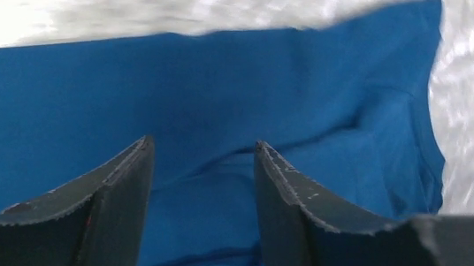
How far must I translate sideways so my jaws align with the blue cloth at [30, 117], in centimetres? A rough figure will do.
Roughly 10 cm to the left for the blue cloth at [30, 117].
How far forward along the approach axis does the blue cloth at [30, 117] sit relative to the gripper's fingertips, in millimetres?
It's 36 mm.
